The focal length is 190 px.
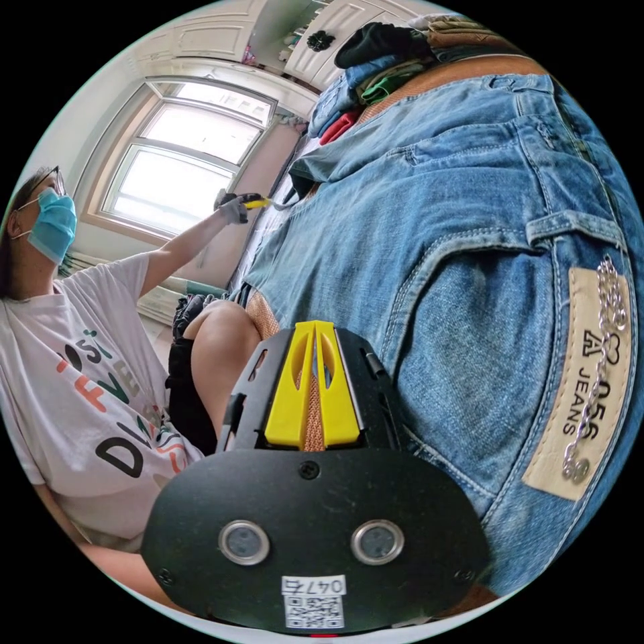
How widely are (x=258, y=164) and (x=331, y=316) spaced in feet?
6.838

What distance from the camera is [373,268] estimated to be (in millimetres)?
152

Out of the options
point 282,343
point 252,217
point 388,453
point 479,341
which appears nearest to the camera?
point 388,453

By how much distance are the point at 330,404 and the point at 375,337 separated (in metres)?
0.073

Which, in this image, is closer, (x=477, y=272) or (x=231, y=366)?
(x=477, y=272)

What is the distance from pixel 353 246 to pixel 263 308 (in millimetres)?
282

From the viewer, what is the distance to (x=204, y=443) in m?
0.276

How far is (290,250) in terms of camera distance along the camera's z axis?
391 mm

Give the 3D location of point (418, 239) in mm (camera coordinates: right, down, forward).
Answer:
(63, -61, 112)

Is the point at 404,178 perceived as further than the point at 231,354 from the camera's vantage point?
No

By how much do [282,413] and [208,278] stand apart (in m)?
2.167

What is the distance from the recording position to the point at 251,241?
143.1cm

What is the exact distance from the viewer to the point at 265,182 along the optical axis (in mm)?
1487

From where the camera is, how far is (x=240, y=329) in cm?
38.2

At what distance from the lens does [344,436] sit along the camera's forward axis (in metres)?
0.060

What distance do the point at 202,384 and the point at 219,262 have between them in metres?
1.851

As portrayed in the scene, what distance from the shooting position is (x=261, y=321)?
1.283 ft

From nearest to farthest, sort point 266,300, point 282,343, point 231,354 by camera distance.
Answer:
1. point 282,343
2. point 231,354
3. point 266,300

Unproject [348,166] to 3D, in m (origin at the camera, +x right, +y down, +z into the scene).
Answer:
(0.039, -0.279, 0.253)

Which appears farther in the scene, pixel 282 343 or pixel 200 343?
pixel 200 343

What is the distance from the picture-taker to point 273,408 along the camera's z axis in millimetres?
68

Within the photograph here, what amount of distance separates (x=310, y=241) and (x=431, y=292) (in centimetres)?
27.0

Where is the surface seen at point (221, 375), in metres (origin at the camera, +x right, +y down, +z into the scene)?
(-0.178, 0.079, 0.288)
